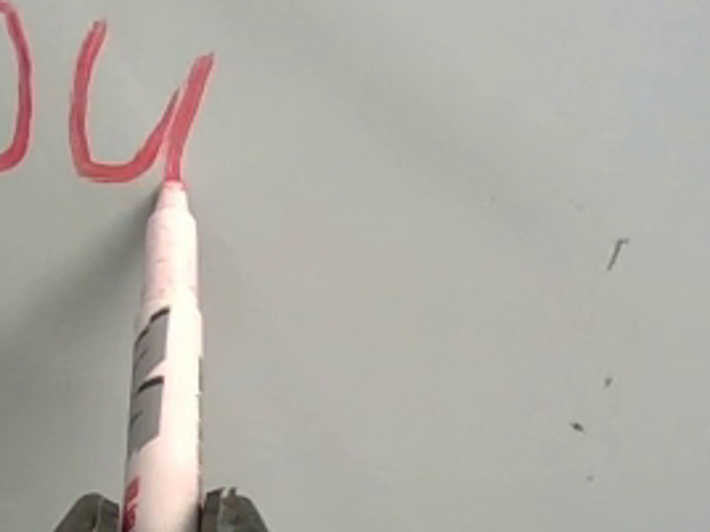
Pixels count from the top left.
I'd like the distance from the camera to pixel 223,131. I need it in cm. around 18.5 cm
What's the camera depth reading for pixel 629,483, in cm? around 26.0 cm
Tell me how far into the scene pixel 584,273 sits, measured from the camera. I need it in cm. around 21.8 cm
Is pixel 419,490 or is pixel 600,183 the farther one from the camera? pixel 419,490
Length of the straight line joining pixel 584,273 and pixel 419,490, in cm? around 6.3 cm
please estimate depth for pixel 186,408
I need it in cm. around 15.2 cm
